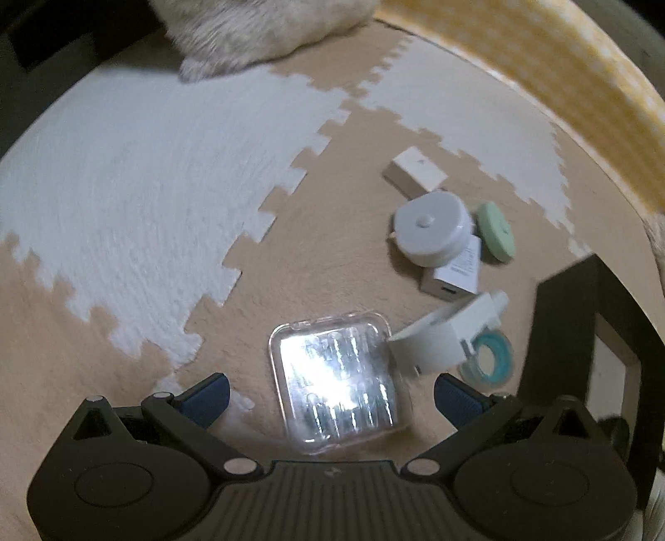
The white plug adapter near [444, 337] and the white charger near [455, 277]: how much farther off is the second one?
55 mm
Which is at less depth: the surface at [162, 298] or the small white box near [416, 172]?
The surface at [162, 298]
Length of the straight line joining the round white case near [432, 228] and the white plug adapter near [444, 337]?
80 mm
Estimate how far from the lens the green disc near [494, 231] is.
206 mm
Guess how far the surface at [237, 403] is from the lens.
163 mm
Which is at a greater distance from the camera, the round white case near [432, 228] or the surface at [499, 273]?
The surface at [499, 273]
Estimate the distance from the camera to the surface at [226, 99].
228 mm
